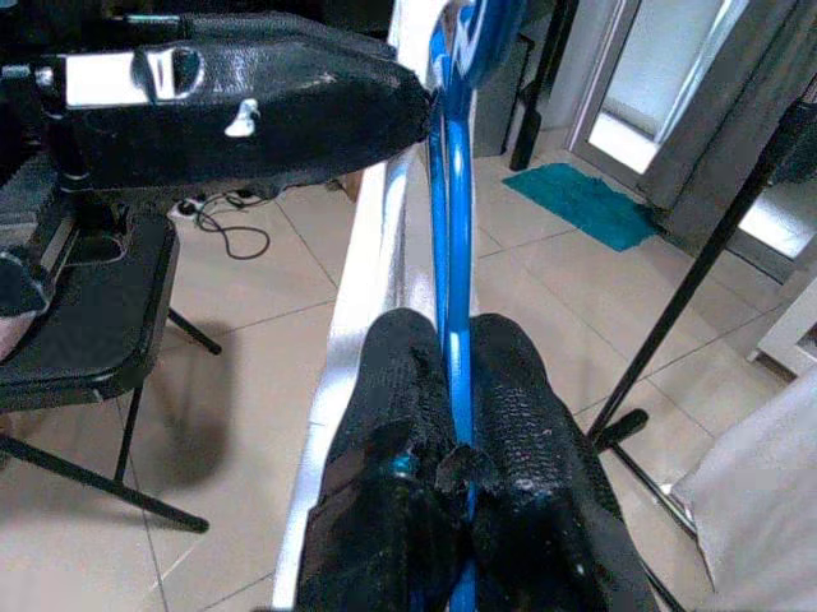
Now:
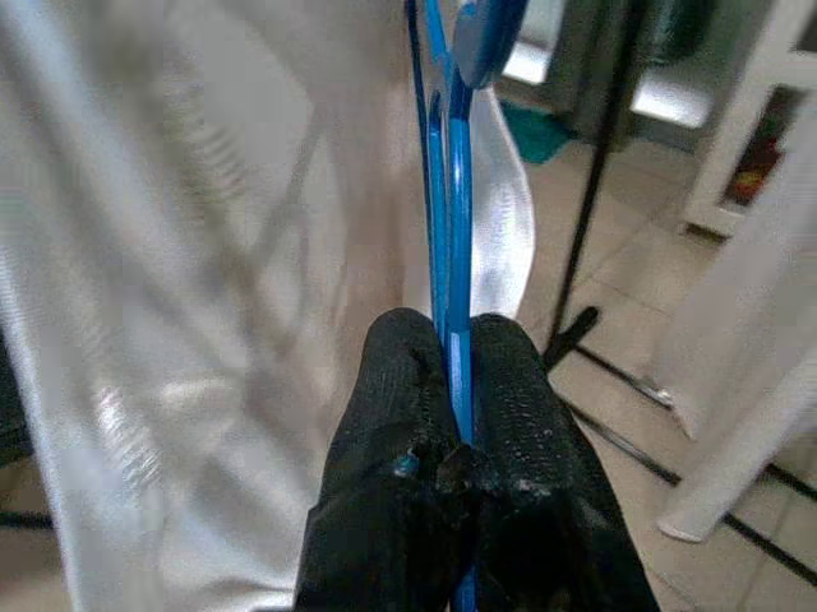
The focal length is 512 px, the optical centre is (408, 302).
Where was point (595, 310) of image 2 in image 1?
[643, 414]
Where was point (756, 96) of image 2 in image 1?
out of view
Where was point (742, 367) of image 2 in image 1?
[793, 526]
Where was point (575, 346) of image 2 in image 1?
[613, 444]
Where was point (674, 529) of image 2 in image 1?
out of view
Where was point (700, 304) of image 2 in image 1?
[760, 443]
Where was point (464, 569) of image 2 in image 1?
on the gripper
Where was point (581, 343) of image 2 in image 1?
[620, 444]
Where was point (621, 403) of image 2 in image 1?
[645, 517]
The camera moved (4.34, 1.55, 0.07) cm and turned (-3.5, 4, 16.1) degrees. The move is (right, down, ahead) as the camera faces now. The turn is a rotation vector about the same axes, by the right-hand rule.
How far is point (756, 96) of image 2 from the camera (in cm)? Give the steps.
Same point in image 1: out of view, so can't triangulate
Depth by eye ≈ 104.0 cm
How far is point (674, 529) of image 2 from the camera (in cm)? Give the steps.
Same point in image 1: out of view, so can't triangulate
Depth by eye ≈ 82.1 cm
